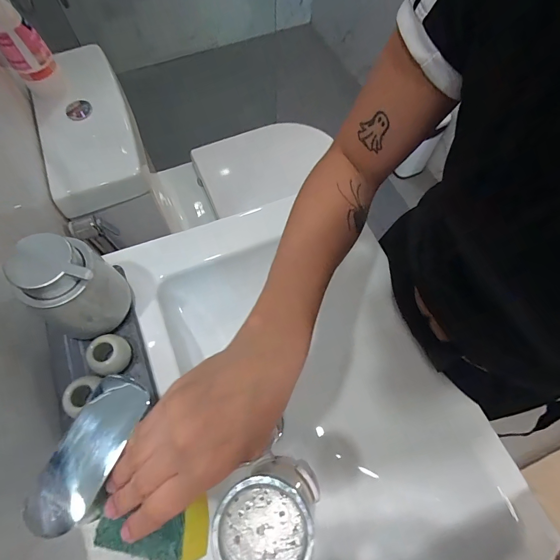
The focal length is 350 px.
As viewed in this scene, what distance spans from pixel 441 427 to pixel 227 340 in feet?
0.994

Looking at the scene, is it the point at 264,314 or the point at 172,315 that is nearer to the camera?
the point at 264,314

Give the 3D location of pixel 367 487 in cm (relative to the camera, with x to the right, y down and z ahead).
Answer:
(10.7, 25.4, 42.6)

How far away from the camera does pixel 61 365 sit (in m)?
0.408

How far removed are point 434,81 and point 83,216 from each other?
0.603 meters

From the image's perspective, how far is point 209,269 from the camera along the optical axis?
489 millimetres

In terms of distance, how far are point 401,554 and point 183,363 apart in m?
0.345

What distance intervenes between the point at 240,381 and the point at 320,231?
13.9 cm

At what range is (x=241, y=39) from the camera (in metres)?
2.210

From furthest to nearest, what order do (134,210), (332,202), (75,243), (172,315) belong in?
(134,210)
(172,315)
(75,243)
(332,202)

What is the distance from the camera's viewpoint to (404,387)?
444 mm

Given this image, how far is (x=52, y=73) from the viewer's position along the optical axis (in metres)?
0.663

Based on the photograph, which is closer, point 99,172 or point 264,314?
point 264,314

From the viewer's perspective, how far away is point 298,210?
31.5 cm

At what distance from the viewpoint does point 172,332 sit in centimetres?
49.5

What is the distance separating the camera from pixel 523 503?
36.0 centimetres

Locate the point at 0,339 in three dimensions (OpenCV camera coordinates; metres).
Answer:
(-0.310, 0.066, 0.388)

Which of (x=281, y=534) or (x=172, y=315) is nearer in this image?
(x=281, y=534)

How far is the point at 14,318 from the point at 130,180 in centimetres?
32.3

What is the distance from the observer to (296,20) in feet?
7.290

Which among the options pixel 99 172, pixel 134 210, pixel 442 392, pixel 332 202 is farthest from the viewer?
pixel 99 172

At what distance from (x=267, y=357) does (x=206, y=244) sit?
0.301 metres

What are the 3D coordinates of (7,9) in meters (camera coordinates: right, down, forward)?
(-0.444, -0.439, 0.569)
